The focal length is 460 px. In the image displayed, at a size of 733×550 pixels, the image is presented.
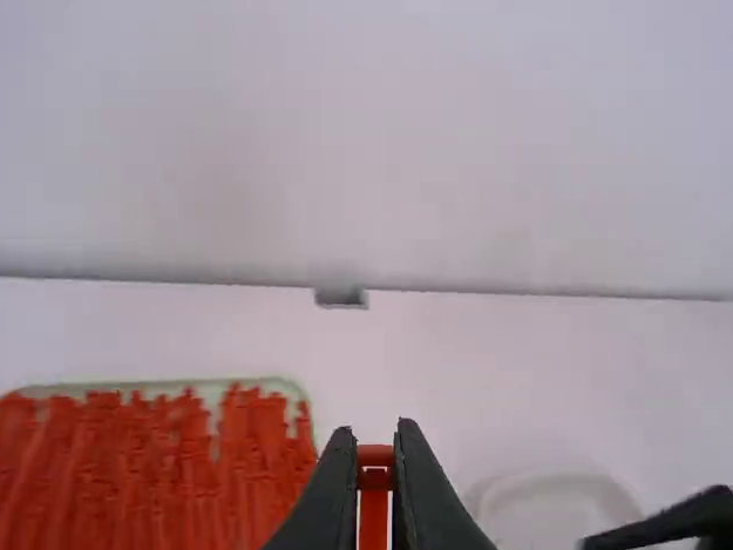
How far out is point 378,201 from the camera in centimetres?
51.0

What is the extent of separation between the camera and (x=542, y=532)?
0.430 meters

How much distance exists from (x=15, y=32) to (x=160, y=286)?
0.252 meters

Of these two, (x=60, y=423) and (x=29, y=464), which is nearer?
(x=29, y=464)

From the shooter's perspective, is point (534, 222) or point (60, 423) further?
point (534, 222)

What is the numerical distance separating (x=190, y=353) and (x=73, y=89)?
9.77 inches

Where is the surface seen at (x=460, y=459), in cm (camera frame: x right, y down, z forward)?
(9.6, 18.8, 46.2)

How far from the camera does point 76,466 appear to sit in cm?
34.9

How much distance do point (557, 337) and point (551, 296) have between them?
109mm

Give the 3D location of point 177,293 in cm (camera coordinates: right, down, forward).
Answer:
(-20.4, 2.0, 49.8)

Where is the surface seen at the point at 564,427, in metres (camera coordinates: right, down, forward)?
(0.234, 0.180, 0.530)

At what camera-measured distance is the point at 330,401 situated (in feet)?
1.522

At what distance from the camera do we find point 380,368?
0.510m

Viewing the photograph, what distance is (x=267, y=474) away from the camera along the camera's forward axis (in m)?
0.383

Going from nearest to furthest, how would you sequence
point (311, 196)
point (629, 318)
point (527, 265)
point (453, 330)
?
1. point (311, 196)
2. point (453, 330)
3. point (527, 265)
4. point (629, 318)

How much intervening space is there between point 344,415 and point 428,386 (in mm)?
109

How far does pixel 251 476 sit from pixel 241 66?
33.9 cm

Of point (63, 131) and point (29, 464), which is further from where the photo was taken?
point (63, 131)

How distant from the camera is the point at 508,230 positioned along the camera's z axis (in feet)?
1.943

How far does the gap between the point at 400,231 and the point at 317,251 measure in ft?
0.335

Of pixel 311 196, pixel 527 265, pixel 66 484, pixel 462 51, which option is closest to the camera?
pixel 66 484

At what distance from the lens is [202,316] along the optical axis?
1.602 ft

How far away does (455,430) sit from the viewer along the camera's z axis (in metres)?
0.483
